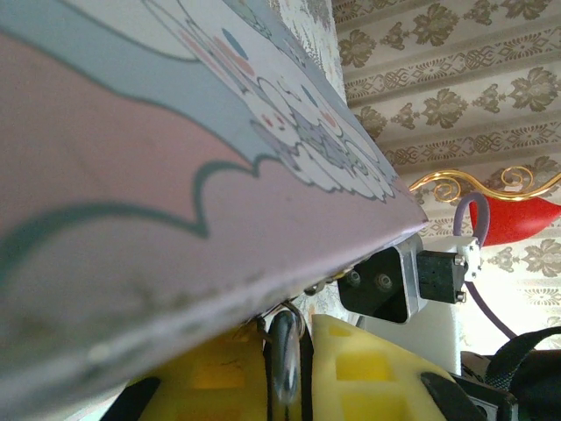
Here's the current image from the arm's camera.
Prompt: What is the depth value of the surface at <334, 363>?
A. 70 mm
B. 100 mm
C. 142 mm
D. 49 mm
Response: A

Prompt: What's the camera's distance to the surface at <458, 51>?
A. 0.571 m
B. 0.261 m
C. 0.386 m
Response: A

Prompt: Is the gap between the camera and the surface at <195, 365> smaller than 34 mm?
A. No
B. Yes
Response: A

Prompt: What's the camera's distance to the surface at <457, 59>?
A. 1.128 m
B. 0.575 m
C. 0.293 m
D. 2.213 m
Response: B

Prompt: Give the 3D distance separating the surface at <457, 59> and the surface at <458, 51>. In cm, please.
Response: 1.2 cm

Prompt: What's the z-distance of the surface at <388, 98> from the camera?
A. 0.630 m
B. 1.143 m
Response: A

